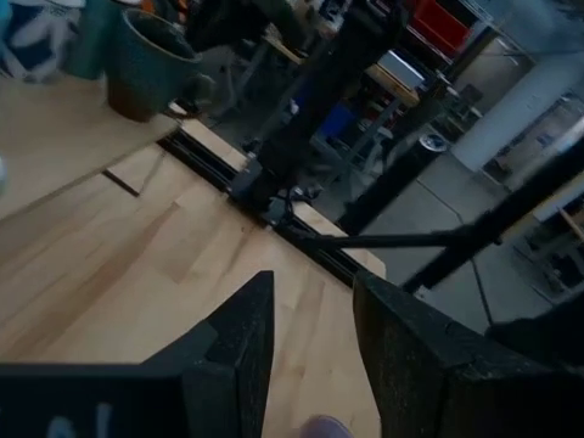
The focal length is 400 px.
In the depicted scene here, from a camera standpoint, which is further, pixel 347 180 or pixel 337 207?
pixel 347 180

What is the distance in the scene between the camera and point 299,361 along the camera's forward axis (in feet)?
1.975

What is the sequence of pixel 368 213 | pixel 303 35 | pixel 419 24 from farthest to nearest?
pixel 419 24 > pixel 368 213 > pixel 303 35

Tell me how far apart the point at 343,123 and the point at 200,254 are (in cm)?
259.9

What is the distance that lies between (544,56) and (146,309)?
579.5 centimetres

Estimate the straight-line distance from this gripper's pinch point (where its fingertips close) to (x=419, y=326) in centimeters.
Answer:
4.1

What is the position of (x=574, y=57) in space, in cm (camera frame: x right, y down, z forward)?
(337.3, -192.3, 475.8)

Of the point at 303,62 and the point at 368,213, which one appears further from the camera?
the point at 303,62

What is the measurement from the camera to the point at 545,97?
503.8cm

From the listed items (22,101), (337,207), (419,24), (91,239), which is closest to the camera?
(22,101)

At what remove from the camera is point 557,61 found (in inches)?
189.78

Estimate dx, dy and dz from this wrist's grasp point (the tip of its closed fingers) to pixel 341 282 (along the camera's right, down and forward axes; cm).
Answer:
(9.4, 11.3, 71.2)

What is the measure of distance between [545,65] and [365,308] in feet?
19.758

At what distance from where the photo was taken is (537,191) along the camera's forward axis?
0.644 m

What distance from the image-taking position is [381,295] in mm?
87

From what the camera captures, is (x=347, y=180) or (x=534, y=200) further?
(x=347, y=180)

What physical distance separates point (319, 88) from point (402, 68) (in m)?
2.206

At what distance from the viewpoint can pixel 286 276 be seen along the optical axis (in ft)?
2.377

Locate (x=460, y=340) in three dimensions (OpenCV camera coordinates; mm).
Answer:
(29, 21, 67)

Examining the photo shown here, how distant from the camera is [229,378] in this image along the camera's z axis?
0.184ft

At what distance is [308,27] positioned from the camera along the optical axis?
0.371 metres

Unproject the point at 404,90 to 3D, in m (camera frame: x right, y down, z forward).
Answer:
(0.734, -0.838, 2.597)

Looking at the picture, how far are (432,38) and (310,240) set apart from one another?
3.577 metres

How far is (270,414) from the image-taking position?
0.508 m

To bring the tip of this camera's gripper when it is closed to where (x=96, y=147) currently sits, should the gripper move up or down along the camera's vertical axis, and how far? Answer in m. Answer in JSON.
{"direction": "up", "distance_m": 0.100}

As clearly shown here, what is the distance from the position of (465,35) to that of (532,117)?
7.282 ft

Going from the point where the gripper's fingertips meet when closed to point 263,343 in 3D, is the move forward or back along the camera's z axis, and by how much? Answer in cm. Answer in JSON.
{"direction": "back", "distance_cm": 2.5}
